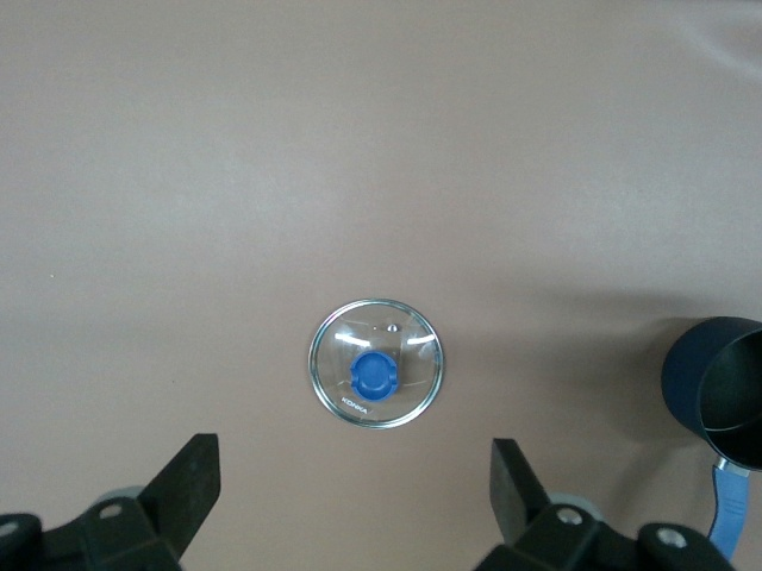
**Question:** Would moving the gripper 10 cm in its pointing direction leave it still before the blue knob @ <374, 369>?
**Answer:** yes

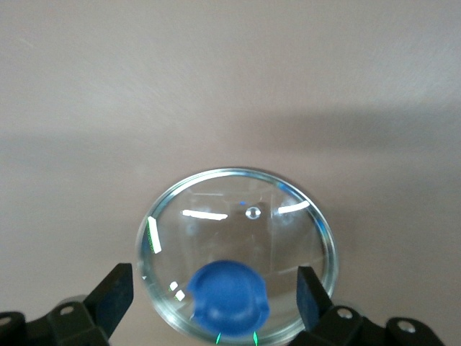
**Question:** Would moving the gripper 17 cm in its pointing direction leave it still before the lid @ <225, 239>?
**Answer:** no

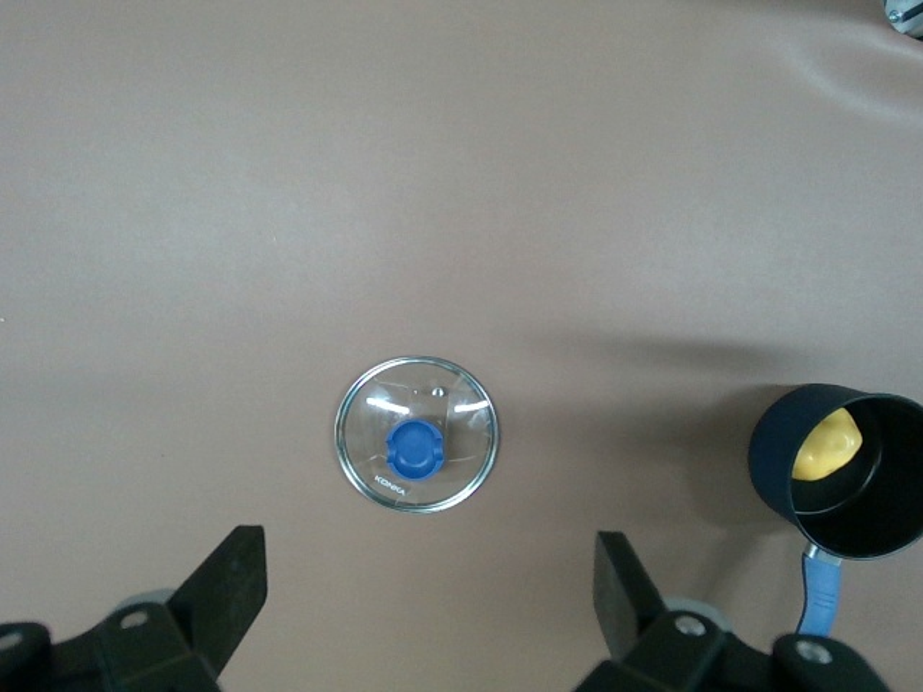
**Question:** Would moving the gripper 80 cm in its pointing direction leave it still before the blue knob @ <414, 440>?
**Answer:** no

